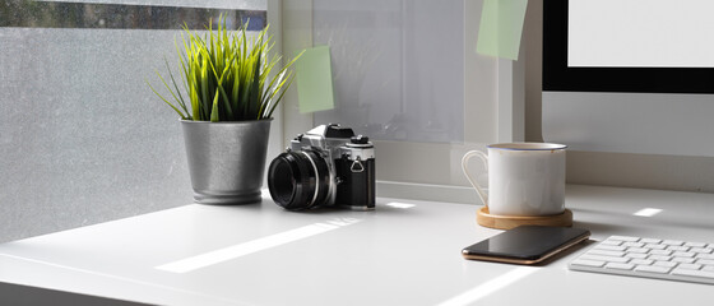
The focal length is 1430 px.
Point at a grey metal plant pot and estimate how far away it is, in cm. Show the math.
Position in the image: (226, 160)
Edges: (223, 123), (230, 203)
Span in pixels = √((230 − 223)² + (203 − 123)²) = 80 px
Physical span ≈ 9.5 cm
Distance from the camera = focal length × physical span / span in pixels = 1430 × 9.5 / 80 = 169.8 cm
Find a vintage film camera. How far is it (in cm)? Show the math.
Position in the image: (324, 171)
Edges: (268, 179), (374, 163)
Span in pixels = √((374 − 268)² + (179 − 163)²) = 107 px
Physical span ≈ 12.3 cm
Distance from the camera = focal length × physical span / span in pixels = 1430 × 12.3 / 107 = 164.4 cm
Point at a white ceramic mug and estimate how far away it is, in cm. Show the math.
Position in the image: (522, 179)
Edges: (464, 171), (564, 182)
Span in pixels = √((564 − 464)² + (182 − 171)²) = 101 px
Physical span ≈ 10.7 cm
Distance from the camera = focal length × physical span / span in pixels = 1430 × 10.7 / 101 = 151.5 cm
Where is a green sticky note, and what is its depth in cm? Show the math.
Position in the image: (315, 80)
Edges: (314, 111), (315, 47)
Span in pixels = √((315 − 314)² + (111 − 47)²) = 64 px
Physical span ≈ 8.0 cm
Distance from the camera = focal length × physical span / span in pixels = 1430 × 8.0 / 64 = 178.8 cm
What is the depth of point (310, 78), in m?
1.793
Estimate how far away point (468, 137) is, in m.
1.693
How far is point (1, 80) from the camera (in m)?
1.500
